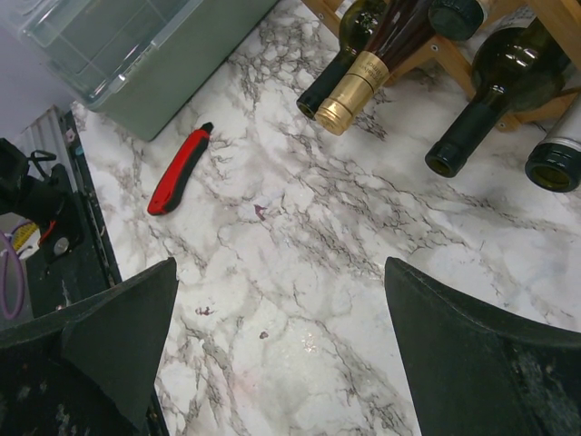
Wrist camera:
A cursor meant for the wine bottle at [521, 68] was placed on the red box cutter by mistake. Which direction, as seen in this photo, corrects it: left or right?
Right.
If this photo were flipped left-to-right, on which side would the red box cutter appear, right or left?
Right.
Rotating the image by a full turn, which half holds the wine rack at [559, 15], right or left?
Right.
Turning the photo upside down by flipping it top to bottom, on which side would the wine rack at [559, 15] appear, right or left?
Right.
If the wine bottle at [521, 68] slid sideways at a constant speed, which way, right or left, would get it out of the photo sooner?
Right.
